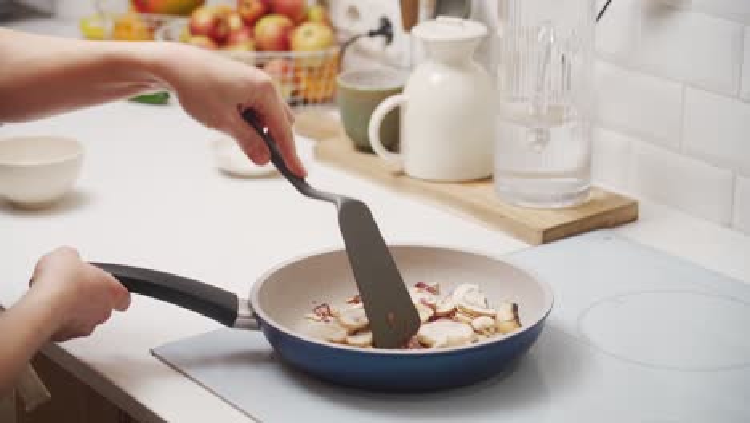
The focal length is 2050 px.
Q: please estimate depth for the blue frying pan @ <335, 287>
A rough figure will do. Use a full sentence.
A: From the lens, the blue frying pan @ <335, 287> is about 217cm away.
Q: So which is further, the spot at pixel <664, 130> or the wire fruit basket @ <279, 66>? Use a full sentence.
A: Between the spot at pixel <664, 130> and the wire fruit basket @ <279, 66>, the more distant from the lens is the wire fruit basket @ <279, 66>.
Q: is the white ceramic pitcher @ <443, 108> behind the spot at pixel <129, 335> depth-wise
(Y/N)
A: Y
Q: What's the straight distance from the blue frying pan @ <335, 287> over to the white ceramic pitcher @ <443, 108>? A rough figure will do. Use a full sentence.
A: As the crow flies, the blue frying pan @ <335, 287> to the white ceramic pitcher @ <443, 108> is 35cm.
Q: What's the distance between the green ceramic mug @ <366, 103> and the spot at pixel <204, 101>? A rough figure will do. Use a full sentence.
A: The distance of the green ceramic mug @ <366, 103> from the spot at pixel <204, 101> is about 47cm.
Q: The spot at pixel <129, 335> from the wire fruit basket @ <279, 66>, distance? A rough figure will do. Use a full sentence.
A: The 3D distance between the spot at pixel <129, 335> and the wire fruit basket @ <279, 66> comes to 77cm.
